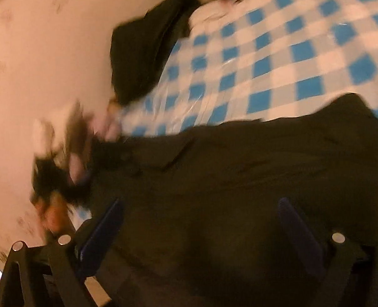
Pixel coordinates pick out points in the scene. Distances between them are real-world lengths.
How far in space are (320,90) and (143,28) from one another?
2.694 ft

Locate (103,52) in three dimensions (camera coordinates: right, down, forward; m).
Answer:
(-0.463, -0.528, 0.848)

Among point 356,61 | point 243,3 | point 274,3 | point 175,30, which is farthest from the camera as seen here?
point 175,30

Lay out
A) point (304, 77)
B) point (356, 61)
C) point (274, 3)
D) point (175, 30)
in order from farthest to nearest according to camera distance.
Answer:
point (175, 30)
point (274, 3)
point (304, 77)
point (356, 61)

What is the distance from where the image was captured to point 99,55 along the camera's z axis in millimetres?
835

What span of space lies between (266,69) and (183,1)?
1.927ft

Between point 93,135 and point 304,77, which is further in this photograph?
point 93,135

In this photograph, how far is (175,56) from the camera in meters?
0.657

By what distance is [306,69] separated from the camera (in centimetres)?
30.5

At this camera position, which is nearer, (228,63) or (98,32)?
(228,63)

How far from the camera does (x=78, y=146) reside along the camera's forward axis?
56.2cm

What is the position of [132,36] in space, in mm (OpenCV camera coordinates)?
(-276, -543, 756)

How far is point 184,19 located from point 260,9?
1.175ft

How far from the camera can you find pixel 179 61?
0.640 m

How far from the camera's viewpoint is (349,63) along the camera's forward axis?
0.221 m

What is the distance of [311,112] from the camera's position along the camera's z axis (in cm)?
27.1

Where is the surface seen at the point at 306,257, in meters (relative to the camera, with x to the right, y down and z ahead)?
(0.055, 0.051, 0.070)

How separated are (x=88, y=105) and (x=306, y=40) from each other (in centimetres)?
89.7

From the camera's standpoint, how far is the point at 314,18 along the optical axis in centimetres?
30.1

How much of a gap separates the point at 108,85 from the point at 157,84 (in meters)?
0.318

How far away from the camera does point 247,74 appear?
1.468 ft

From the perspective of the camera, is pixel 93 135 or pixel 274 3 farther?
pixel 93 135

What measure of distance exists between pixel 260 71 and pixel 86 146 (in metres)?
0.573
